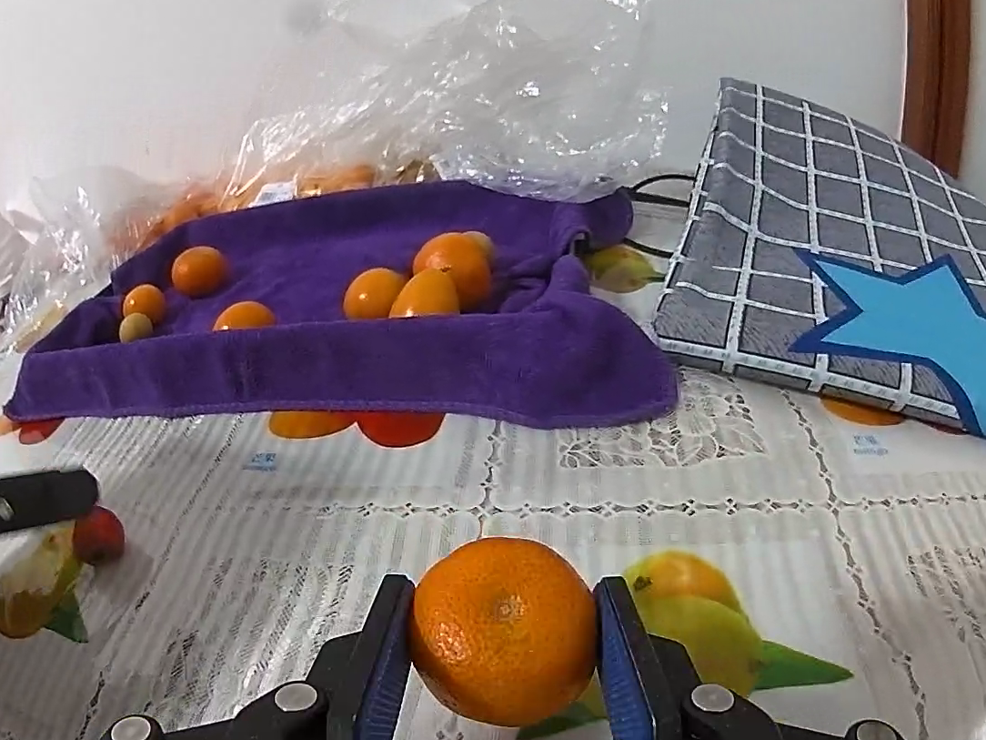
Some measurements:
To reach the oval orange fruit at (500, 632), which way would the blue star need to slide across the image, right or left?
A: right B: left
B
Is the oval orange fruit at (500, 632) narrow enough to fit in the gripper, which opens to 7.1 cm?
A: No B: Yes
B
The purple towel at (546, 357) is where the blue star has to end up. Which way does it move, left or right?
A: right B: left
B
